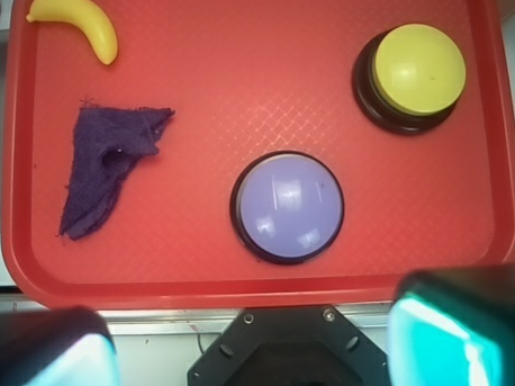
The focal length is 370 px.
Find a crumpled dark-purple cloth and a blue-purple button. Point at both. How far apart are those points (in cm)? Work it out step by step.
Crumpled dark-purple cloth: pixel (101, 163), depth ≈ 28.7 cm
Blue-purple button: pixel (288, 206), depth ≈ 26.3 cm
Gap in the image plane ≈ 14.7 cm
Depth gap = 28.7 − 26.3 = 2.4 cm
Distance = √(gap in the image plane² + depth gap²) = √(14.7² + 2.4²) = 14.9 cm
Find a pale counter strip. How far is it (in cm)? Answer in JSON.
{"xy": [154, 316], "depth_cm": 28.8}
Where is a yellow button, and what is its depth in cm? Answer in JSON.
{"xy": [417, 70], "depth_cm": 26.9}
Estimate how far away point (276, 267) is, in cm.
29.0
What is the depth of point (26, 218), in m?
0.28
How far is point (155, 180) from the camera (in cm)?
29.4
